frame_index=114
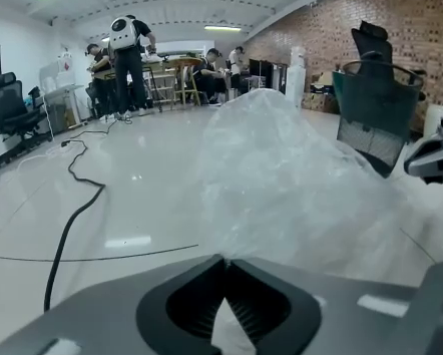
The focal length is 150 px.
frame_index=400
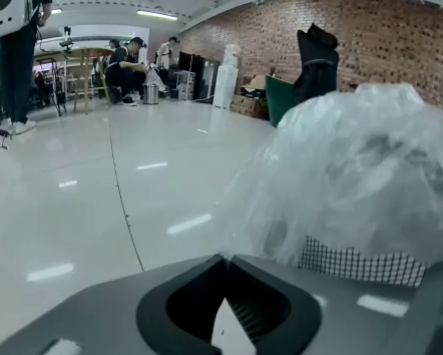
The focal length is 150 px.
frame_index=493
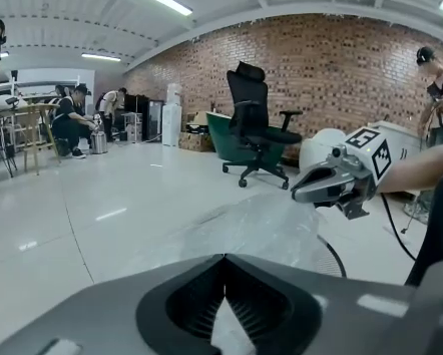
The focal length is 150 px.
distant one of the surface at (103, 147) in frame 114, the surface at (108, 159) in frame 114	surface at (103, 147) in frame 114
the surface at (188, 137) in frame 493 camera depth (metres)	2.7
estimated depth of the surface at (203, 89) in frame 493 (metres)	2.8
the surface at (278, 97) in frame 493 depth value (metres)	2.1
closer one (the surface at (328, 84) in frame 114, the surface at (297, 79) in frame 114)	surface at (328, 84) in frame 114
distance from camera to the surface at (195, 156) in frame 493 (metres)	2.3
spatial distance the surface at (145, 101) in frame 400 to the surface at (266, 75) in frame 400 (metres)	1.8
